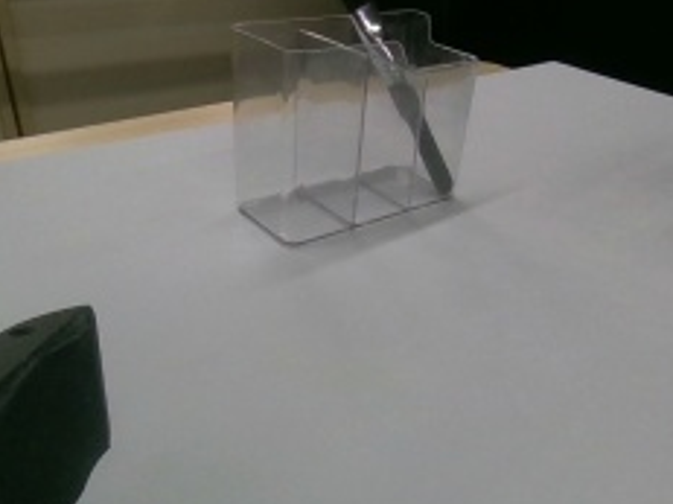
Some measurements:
For this image, determine the depth of pixel column 327, row 272. Use cm.
31.6 cm

For this image, determine the depth of pixel column 662, row 1. Use cm.
106.6 cm

For this image, determine the depth of pixel column 260, row 228. Use cm.
35.1 cm

For this image, determine the depth of pixel column 584, row 13. Use cm.
120.5 cm

For this image, determine the depth of pixel column 7, row 211. Use cm.
35.1 cm

For this image, determine the depth of pixel column 534, row 88. Use cm.
61.9 cm

What's the z-distance of pixel column 269, row 211 from the camera in cm?
33.8 cm

